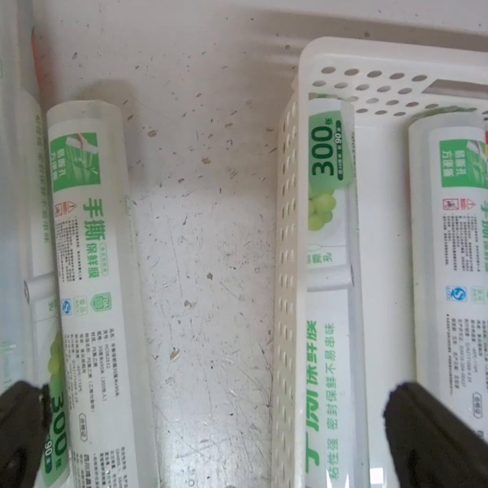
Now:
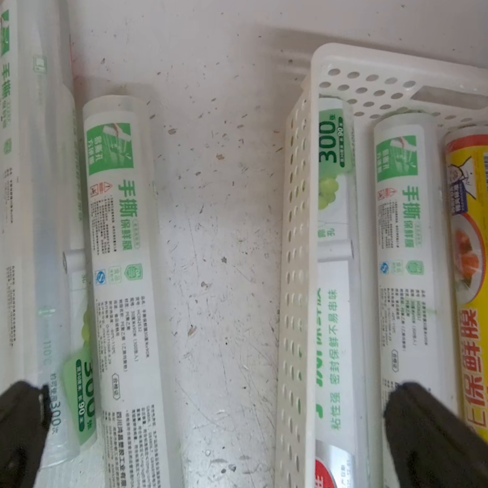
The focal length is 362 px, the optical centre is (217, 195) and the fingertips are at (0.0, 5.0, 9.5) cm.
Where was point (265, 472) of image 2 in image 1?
out of view
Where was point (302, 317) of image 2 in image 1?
[291, 354]
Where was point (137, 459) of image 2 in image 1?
out of view
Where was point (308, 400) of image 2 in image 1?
[297, 443]
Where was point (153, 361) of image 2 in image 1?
[123, 399]
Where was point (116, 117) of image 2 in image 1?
[80, 127]
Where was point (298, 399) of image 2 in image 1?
[284, 441]
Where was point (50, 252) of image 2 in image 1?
[10, 280]
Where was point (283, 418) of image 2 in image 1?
[272, 449]
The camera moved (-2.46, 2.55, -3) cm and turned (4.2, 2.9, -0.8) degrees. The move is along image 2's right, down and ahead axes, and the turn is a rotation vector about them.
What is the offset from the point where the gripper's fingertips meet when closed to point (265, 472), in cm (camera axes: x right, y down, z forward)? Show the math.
In image 1: out of view, so can't triangulate
Depth by eye ≈ 25.9 cm
Right of the camera ≈ 3.4 cm
Down from the camera ≈ 18.6 cm
Offset = (right, down, depth) − fingertips = (3.4, 18.6, 25.9) − (0.0, 5.0, 9.5) = (3.4, 13.6, 16.4) cm
Between the fingers? no
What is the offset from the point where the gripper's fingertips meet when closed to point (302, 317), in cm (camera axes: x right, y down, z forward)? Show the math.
In image 1: (291, 354)
Lens distortion: small
Without the rotation = (291, 354) rotated by (-4.2, -2.9, 0.8) degrees = (272, 386)
Shift in y = 386 − 317 = 69 px
Pixels from centre = 386 − 195 = 191 px
Depth = (focal length × move down − pixels from centre × move ahead) / shift = (362 × 2.55 − 191 × (-3)) / 69 = (923.1 − (-573)) / 69 = 1496.1 / 69 = 21.7 cm
Right of the camera ≈ 5.1 cm
Down from the camera ≈ 6.9 cm
Offset = (right, down, depth) − fingertips = (5.1, 6.9, 21.7) − (0.0, 5.0, 9.5) = (5.1, 1.9, 12.2) cm
Between the fingers? no
